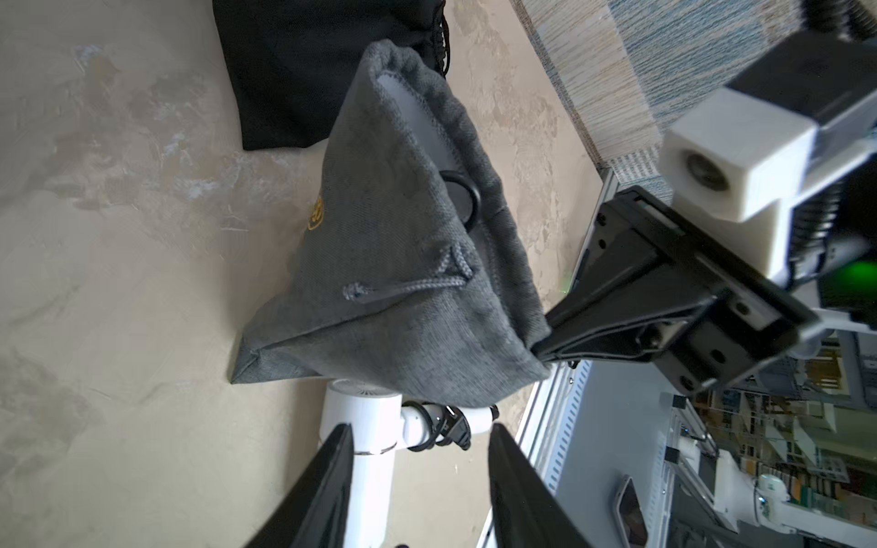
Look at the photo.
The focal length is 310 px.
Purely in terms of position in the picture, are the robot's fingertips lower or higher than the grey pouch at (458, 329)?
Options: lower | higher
lower
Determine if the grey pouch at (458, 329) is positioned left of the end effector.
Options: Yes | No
No
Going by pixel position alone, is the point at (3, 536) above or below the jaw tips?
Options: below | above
below
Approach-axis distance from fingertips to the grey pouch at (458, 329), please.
33 millimeters.
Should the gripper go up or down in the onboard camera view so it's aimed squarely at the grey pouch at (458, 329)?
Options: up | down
up
